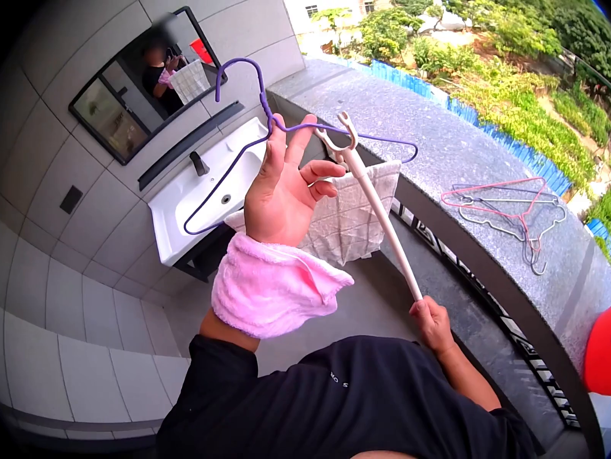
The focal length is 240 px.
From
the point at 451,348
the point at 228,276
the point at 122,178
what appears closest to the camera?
the point at 228,276

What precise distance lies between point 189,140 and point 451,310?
1619 mm

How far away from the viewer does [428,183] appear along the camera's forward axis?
1.925ft

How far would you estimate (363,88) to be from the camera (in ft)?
2.882

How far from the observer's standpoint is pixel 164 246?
1003 millimetres

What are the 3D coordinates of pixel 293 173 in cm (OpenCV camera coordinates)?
(-1.6, -7.1, 29.3)

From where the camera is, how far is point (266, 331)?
315 mm

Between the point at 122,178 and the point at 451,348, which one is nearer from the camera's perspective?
the point at 451,348

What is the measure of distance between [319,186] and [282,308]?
18.3 centimetres

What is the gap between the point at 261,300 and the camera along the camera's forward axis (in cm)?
29.8

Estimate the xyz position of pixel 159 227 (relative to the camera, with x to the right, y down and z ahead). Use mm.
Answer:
(-777, -17, 1074)

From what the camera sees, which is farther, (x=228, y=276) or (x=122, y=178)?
(x=122, y=178)

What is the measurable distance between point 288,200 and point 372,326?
143.2 cm

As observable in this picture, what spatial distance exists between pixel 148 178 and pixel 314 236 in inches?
40.75

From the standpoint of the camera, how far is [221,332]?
0.321m

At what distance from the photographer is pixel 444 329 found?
37.1cm

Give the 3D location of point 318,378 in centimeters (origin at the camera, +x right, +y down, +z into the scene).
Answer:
(1.3, 17.9, 24.4)

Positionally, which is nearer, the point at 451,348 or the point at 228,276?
the point at 228,276

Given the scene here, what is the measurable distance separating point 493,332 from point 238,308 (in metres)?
1.296

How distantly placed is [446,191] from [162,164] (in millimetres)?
1249

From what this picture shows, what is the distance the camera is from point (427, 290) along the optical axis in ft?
3.598

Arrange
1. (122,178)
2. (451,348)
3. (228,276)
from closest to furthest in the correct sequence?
(228,276) < (451,348) < (122,178)

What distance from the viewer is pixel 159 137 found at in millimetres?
950
